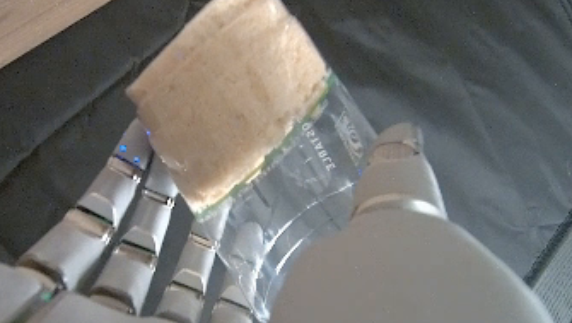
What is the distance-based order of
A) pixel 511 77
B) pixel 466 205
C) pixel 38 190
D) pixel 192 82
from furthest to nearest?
pixel 511 77 > pixel 466 205 > pixel 38 190 > pixel 192 82

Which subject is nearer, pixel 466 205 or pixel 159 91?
pixel 159 91

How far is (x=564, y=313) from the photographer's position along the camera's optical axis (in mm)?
1649

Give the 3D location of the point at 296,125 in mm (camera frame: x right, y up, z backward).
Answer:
(2, 9, -117)

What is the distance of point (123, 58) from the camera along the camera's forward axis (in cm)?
52.0

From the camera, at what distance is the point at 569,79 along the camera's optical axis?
103.8 cm

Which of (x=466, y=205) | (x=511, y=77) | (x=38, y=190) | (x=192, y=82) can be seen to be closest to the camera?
(x=192, y=82)

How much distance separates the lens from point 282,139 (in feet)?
0.382

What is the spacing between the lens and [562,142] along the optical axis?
3.257 ft

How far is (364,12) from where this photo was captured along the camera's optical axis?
766 millimetres

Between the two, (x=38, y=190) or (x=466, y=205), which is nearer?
(x=38, y=190)

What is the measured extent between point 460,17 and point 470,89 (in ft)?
0.440

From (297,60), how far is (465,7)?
89.5 centimetres

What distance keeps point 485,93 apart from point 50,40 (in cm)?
81.7

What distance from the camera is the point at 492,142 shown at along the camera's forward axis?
0.882 m

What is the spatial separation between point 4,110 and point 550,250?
3.485ft

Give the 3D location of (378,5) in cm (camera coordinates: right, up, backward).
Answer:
(15.6, 25.1, -78.6)

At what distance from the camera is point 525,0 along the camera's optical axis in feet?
3.298

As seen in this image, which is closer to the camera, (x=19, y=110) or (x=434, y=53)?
(x=19, y=110)

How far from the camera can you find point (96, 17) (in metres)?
0.510

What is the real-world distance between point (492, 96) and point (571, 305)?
4.035ft

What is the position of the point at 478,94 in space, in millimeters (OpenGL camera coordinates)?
(377, 113, -884)

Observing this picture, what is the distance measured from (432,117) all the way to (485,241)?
25.7 centimetres
